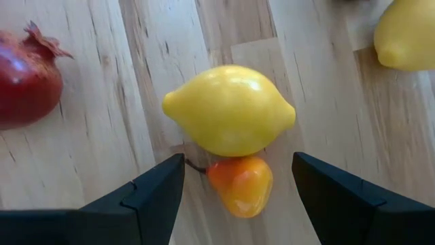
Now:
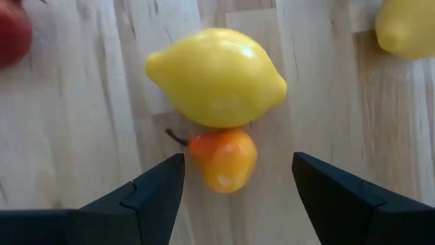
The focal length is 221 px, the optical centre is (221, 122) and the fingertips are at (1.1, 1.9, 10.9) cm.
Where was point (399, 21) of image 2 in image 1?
[396, 39]
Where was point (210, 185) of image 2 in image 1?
[231, 211]
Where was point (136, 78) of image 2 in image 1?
[154, 114]
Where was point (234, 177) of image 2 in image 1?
[253, 202]
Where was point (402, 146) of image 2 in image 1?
[418, 154]
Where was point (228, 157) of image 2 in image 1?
[246, 183]
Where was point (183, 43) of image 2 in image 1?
[195, 83]
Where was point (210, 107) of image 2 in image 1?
[224, 137]
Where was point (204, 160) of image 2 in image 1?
[224, 187]
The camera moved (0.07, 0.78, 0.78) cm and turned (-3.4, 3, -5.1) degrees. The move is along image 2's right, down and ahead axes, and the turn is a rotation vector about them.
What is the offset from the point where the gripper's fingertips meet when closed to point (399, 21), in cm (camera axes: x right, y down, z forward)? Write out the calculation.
Match in image 1: (396, 39)
Lens distortion: small
With the camera's turn undone = (396, 39) rotated by (3.4, -3, 5.1) degrees = (388, 43)
Parallax in y = 43 - 21 = 22 px
Pixels from centre = 43 - 122 = -79 px
Depth = (focal length · move down - pixels from centre · move ahead) / parallax = (221 · 0.78 - (-79) · 0.78) / 22 = (172.38 - (-61.62)) / 22 = 234 / 22 = 10.6 cm
Right of the camera ≈ 8.7 cm
Down from the camera ≈ -4.9 cm
Offset = (right, down, depth) - fingertips = (8.7, -4.9, 10.6) - (1.1, 1.9, 10.9) = (7.6, -6.8, -0.3) cm
Between the fingers? no
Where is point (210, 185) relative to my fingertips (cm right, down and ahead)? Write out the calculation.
Match in image 1: (231, 211)
Lens distortion: small
With the camera's turn undone = (231, 211) rotated by (3.4, -3, 5.1) degrees = (212, 196)
Parallax in y = 196 - 185 = 11 px
Pixels from centre = 196 - 122 = 74 px
Depth = (focal length · move down - pixels from centre · move ahead) / parallax = (221 · 0.78 - 74 · 0.78) / 11 = (172.38 - 57.72) / 11 = 114.66 / 11 = 10.4 cm
Right of the camera = (x - centre x) · depth / focal length = (210 - 221) · 10.4 / 221 = -0.5 cm
Down from the camera = (y - centre y) · depth / focal length = (185 - 122) · 10.4 / 221 = 3.0 cm
Offset = (right, down, depth) - fingertips = (-0.5, 3.0, 10.4) - (1.1, 1.9, 10.9) = (-1.6, 1.1, -0.5) cm
Between the fingers? yes
